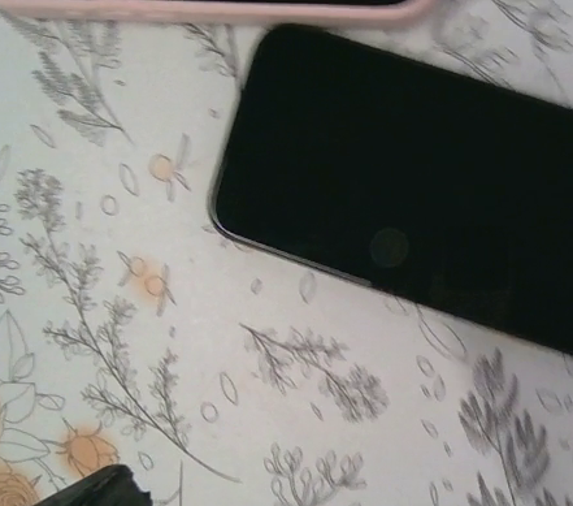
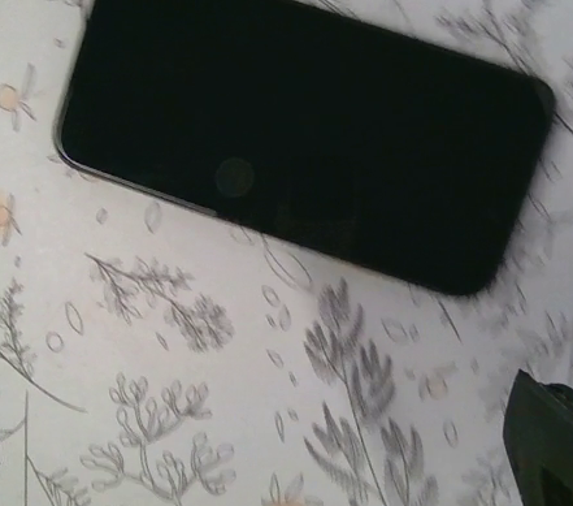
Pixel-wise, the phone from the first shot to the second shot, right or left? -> Left.
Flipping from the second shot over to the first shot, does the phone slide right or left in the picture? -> Right.
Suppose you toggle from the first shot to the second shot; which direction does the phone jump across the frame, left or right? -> Left.
